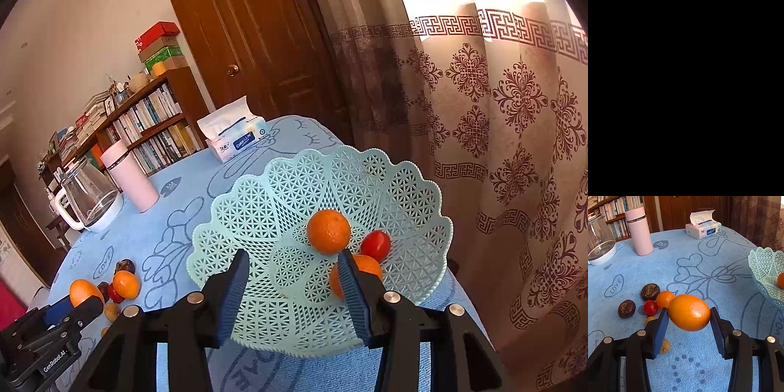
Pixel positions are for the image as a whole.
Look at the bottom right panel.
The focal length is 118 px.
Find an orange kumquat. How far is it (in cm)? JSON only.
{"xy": [689, 313], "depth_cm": 10.1}
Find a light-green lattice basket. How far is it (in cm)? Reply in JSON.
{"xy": [767, 263], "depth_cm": 27.1}
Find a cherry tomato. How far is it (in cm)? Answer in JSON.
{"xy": [650, 307], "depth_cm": 19.6}
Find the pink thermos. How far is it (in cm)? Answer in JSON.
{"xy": [639, 232], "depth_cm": 32.3}
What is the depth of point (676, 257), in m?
0.34
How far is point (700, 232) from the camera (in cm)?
41.2
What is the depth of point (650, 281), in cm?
27.7
